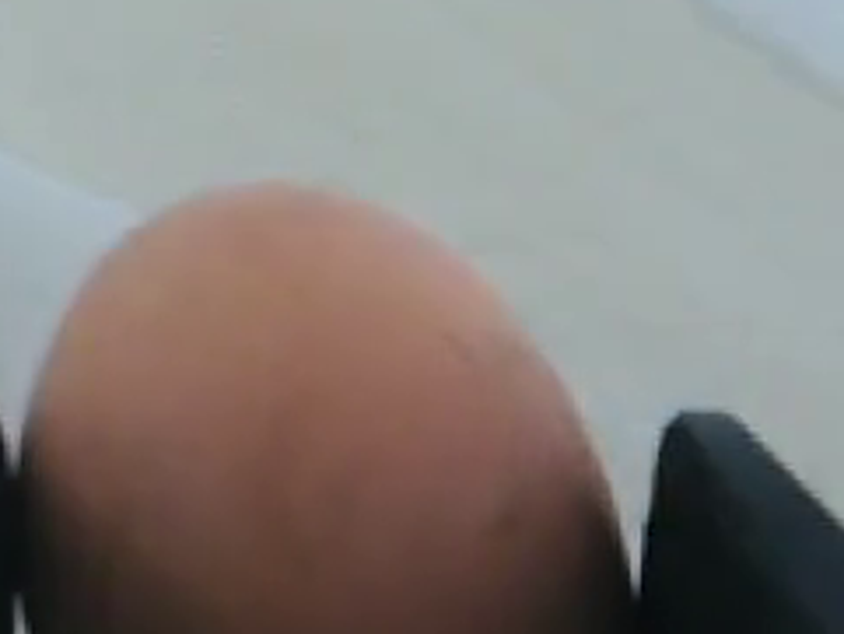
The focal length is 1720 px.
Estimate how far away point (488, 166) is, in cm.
40.3
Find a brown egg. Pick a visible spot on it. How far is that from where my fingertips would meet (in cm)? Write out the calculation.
Where the fingertips would meet: pixel (334, 531), depth: about 12.0 cm
Brown egg: pixel (334, 597), depth: about 10.7 cm
Forward = object depth - fingertip depth = 10.7 - 12.0 = -1.3 cm
Right of the fingertips: about 0.0 cm
Down from the fingertips: about 0.0 cm
Straight-line distance = sqrt(forward^2 + right^2 + down^2) = sqrt((-1.3)^2 + 0.0^2 + 0.0^2) = 1.3 cm
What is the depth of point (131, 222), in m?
0.365
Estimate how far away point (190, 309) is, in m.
0.119
